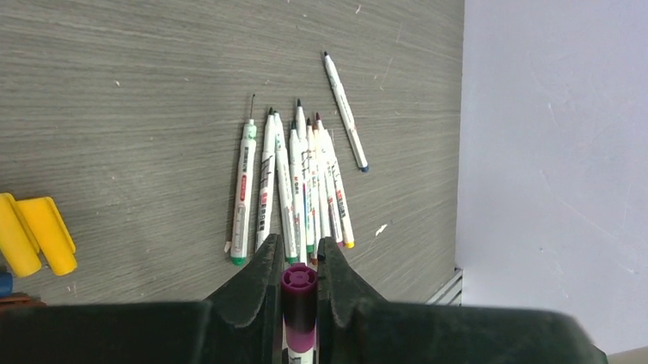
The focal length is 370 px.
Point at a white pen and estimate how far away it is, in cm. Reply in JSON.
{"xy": [345, 111], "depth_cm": 36.1}
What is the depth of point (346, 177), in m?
0.387
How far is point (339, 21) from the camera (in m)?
0.354
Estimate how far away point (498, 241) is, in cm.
65.5
